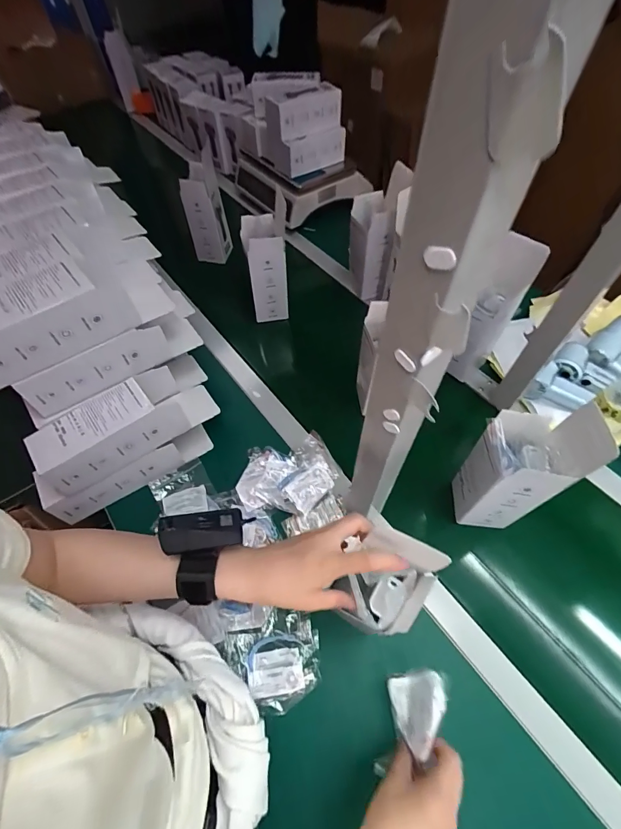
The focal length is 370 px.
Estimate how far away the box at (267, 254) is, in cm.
73.8
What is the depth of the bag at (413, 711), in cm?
39.2
